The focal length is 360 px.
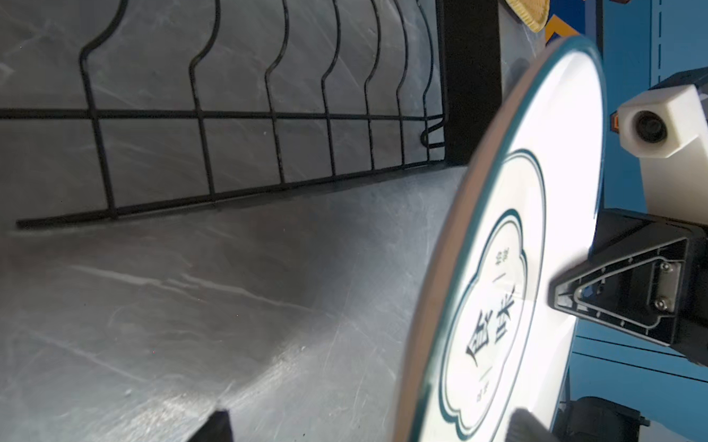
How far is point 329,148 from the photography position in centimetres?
23.3

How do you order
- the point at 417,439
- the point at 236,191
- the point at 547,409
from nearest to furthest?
the point at 417,439
the point at 236,191
the point at 547,409

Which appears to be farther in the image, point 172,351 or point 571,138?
point 172,351

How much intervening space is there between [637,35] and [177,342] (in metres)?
0.74

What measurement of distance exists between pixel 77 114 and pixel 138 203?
37 mm

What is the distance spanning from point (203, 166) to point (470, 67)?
0.21m

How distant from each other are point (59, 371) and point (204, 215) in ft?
0.25

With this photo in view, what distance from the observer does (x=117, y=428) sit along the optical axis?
15.2cm

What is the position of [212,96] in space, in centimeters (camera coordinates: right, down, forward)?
(-6.8, -5.6, 17.7)

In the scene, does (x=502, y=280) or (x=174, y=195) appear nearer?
(x=502, y=280)

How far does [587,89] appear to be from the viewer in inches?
4.64

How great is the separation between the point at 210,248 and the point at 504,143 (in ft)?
0.50

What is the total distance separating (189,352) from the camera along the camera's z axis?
17.2 centimetres

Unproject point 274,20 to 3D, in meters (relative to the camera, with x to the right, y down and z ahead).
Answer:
(-0.043, -0.103, 0.201)

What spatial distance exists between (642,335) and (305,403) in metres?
0.21

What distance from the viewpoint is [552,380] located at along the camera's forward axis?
0.700 feet

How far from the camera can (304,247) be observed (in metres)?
0.22

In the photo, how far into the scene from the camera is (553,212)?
0.15 m

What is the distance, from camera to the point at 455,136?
0.29 metres

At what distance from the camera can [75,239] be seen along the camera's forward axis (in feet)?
0.46

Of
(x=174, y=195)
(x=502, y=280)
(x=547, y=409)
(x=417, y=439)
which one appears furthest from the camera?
(x=547, y=409)

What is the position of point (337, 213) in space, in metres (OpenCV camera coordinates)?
(-0.011, -0.004, 0.239)

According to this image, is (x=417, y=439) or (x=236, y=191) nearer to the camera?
(x=417, y=439)
